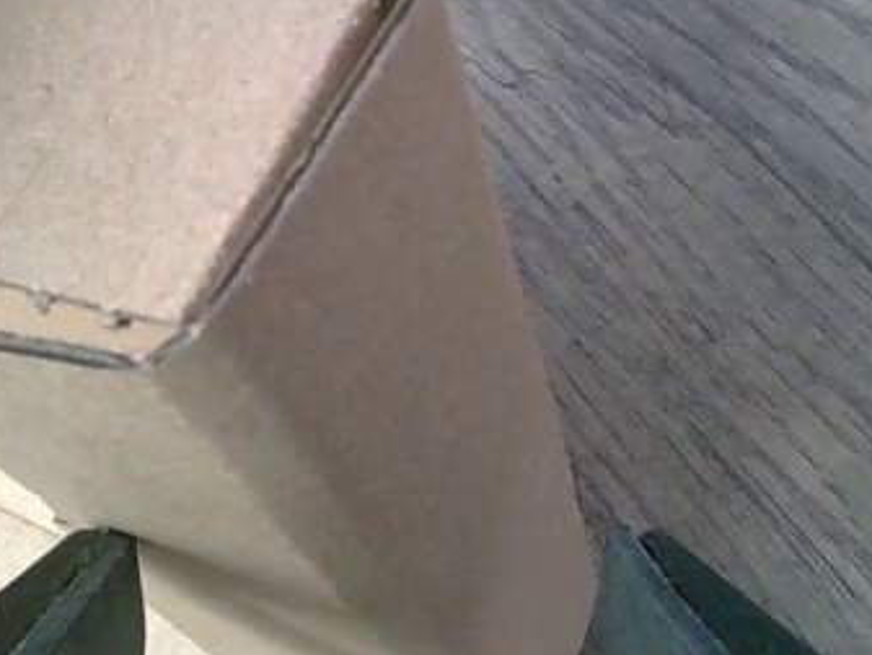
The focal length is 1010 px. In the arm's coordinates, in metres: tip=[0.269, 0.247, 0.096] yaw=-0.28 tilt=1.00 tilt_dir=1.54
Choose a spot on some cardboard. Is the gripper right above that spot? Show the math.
Cardboard: at (221, 317)
Spot straight below the gripper: (368, 589)
Gap right in the image ~ 0.008 m (measured in the arm's xy plane; from this camera angle, the point appears left of the landing spot)
Gap up in the image ~ 0.009 m
Image right, in the arm's axes = (cos(yaw), sin(yaw)) = (cos(-0.28), sin(-0.28)) = (0.961, -0.276)
Image up, in the arm's axes = (-sin(yaw), cos(yaw)) = (0.276, 0.961)
Move = gap right * image right + gap up * image up = 0.008 * (0.961, -0.276) + 0.009 * (0.276, 0.961) = (0.010, 0.006) m
Goal = tip + move = (0.269, 0.247) + (0.010, 0.006) = (0.279, 0.253) m
Distance to move = sqrt(0.010**2 + 0.006**2) = 0.012 m
Lined up (within 0.02 m)? 0.012 < 0.02, so yes
